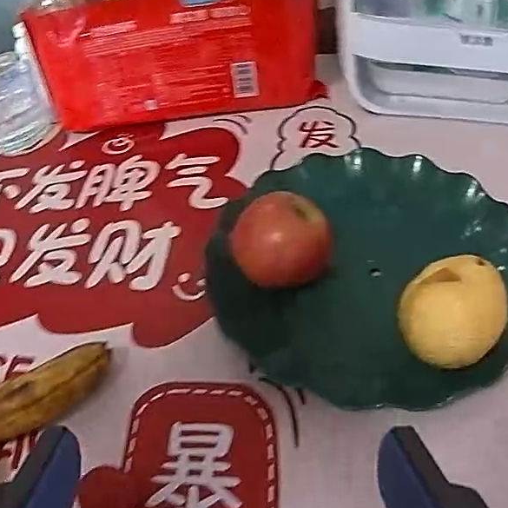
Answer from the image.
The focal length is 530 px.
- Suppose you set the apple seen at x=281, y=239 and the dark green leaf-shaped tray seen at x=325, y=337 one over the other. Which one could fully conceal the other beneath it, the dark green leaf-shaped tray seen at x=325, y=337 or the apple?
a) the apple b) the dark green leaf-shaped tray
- b) the dark green leaf-shaped tray
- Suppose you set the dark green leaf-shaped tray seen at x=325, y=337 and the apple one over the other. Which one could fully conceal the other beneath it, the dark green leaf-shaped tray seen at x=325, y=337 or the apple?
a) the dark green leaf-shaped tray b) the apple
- a) the dark green leaf-shaped tray
